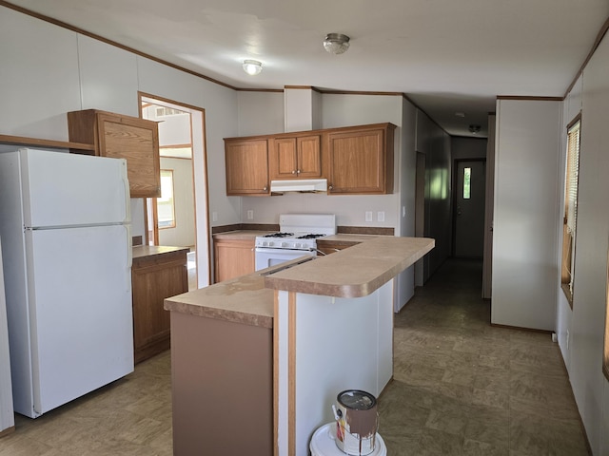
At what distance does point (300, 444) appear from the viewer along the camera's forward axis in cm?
176

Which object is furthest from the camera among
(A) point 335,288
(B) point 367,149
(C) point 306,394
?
(B) point 367,149

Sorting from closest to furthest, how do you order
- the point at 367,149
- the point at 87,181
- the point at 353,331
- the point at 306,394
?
1. the point at 306,394
2. the point at 353,331
3. the point at 87,181
4. the point at 367,149

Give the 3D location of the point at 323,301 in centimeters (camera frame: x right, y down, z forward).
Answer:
(9, 34, 192)

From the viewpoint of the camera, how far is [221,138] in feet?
16.5

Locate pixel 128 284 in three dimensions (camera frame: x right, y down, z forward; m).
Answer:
(-1.33, 0.43, 3.12)

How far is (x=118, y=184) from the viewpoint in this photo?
3.02 meters

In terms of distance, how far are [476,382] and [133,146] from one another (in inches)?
132

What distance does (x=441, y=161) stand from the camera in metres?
7.30

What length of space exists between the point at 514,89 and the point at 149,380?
402 centimetres

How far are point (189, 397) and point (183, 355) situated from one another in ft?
0.65

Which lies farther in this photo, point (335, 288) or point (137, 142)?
point (137, 142)

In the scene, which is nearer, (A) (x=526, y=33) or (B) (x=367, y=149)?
(A) (x=526, y=33)

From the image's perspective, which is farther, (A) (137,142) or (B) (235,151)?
(B) (235,151)

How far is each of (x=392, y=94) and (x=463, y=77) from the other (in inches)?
44.4

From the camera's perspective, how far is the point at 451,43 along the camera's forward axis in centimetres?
261

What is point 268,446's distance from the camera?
1765 mm

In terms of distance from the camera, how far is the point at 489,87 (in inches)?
151

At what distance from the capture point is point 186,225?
33.3 ft

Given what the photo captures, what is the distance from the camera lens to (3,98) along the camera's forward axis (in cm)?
284

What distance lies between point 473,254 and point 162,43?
24.1 feet

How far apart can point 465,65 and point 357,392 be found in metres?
2.54

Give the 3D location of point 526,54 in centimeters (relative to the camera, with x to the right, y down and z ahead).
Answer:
(146, -114, 271)
